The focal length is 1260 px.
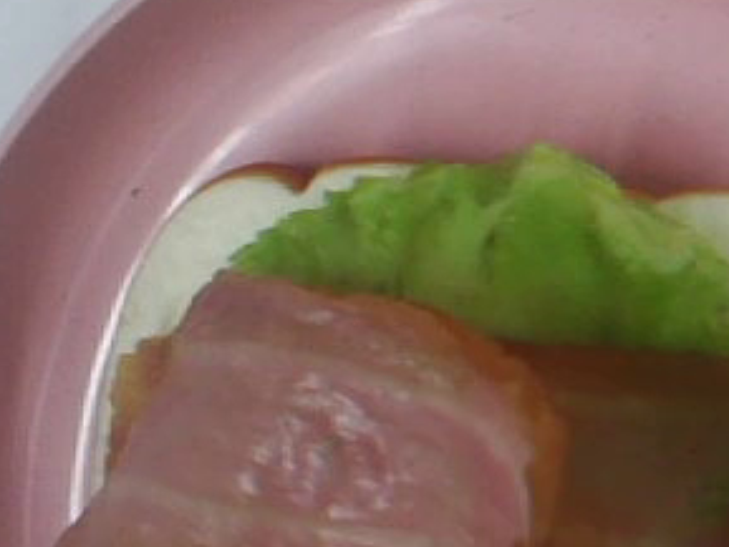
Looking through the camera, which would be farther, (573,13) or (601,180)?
(573,13)

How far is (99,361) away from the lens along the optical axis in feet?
0.771

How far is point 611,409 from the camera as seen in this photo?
0.555ft

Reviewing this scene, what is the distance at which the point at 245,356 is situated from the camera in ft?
0.529

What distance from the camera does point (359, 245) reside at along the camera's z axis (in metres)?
0.197

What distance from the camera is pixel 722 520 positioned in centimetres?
16.0

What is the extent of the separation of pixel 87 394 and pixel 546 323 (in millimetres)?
96

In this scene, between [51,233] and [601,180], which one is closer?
[601,180]

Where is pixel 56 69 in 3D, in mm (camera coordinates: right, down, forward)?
(-51, -34, 222)

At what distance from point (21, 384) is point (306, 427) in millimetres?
100

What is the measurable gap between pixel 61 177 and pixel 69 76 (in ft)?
0.061

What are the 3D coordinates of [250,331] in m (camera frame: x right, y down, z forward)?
(-0.014, 0.007, 0.163)

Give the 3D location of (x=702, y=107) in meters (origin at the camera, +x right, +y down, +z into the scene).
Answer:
(0.052, -0.026, 0.193)

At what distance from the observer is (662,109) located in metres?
0.197

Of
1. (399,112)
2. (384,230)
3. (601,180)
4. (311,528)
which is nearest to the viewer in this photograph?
(311,528)

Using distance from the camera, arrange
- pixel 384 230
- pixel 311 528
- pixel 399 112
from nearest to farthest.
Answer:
1. pixel 311 528
2. pixel 384 230
3. pixel 399 112

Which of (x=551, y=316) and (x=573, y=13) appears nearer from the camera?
(x=551, y=316)

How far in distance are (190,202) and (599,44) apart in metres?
0.074

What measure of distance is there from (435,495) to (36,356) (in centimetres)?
11.7

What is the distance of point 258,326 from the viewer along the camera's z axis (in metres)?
0.162

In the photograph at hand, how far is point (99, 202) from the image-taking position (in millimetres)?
233

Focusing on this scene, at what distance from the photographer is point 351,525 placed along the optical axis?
0.482 feet

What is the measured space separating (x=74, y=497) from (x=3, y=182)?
0.189ft
